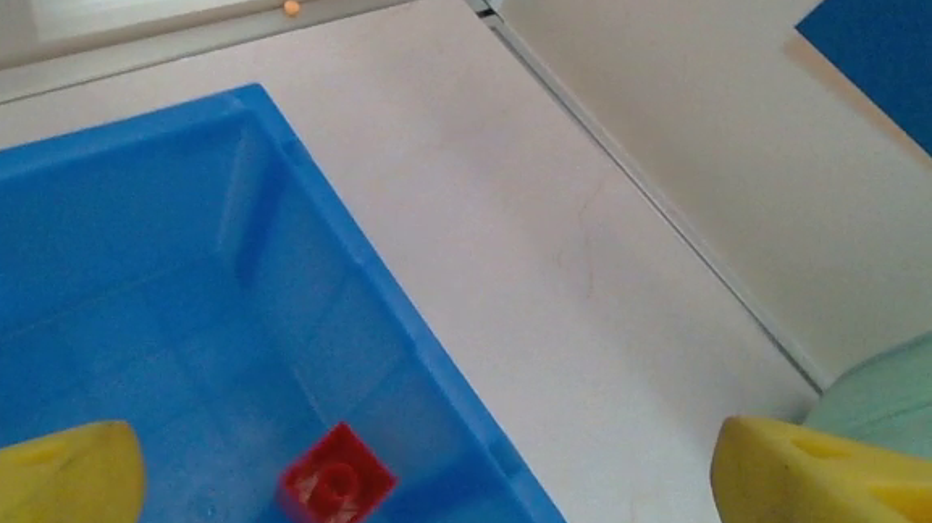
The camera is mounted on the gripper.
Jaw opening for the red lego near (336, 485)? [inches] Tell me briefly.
1.7 inches, roughly.

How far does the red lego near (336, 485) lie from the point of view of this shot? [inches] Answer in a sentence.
Its depth is about 10.0 inches.

